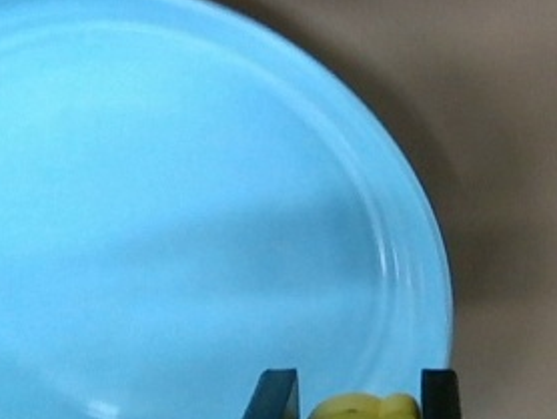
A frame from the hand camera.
What's the distance to the point at (101, 65) from the camera position?
approximately 22 centimetres

Tell me how far into the scene the blue plate at (59, 213) sits, measured from the camera.
approximately 25 centimetres

What's the distance from my viewpoint to the point at (129, 393)?
approximately 27 centimetres

Tell me the distance from the viewpoint to the point at (545, 97).
approximately 22 centimetres

Estimate how far from the lens the point at (497, 79) is.
approximately 22 centimetres

Tell me the distance between the point at (545, 97) and the blue plate at (59, 213).
approximately 15 centimetres

Depth to the point at (31, 183), please.
approximately 25 centimetres

What's the distance from my viewpoint to the point at (501, 393)?
approximately 26 centimetres

